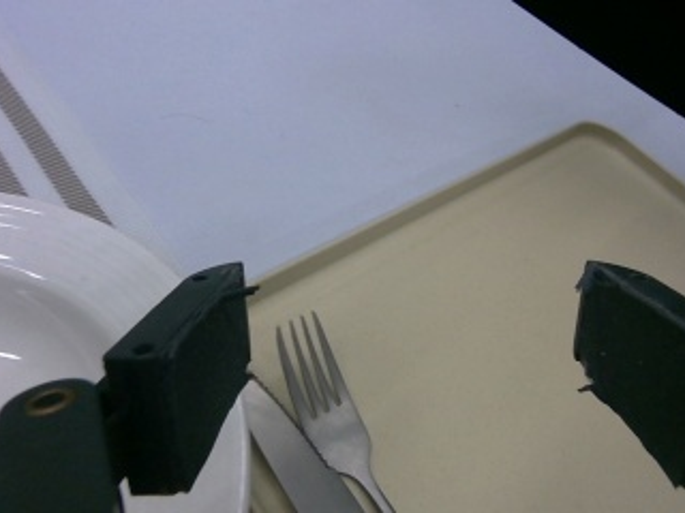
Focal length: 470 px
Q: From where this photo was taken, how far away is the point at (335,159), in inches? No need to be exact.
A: Maybe 12 inches.
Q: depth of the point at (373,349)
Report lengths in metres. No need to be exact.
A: I'd say 0.21 metres.
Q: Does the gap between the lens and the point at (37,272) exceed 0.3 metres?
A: No
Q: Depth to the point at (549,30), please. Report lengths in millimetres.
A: The camera is 507 millimetres from the point at (549,30).
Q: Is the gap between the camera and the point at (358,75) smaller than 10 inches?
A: No
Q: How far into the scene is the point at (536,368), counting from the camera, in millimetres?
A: Around 227 millimetres.
